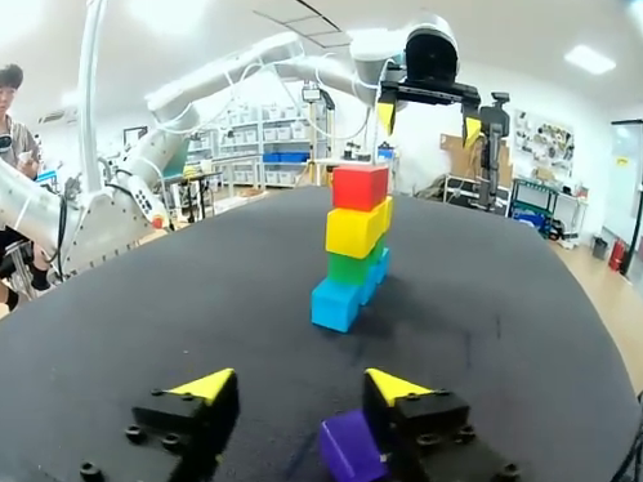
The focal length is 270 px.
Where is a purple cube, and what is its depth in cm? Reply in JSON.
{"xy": [348, 449], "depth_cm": 9.6}
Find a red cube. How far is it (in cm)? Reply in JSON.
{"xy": [360, 184], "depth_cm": 18.5}
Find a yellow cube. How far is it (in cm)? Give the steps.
Location: (351, 233)
Opposite edges: (353, 210), (353, 257)
Size in the image = 257 - 210 = 47 px
Real size ~ 3.3 cm
Depth = focal length * real size / size in the image = 270 * 3.3 / 47 = 19.0 cm
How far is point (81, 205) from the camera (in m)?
0.463
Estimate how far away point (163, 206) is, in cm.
61.5
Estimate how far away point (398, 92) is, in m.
0.285
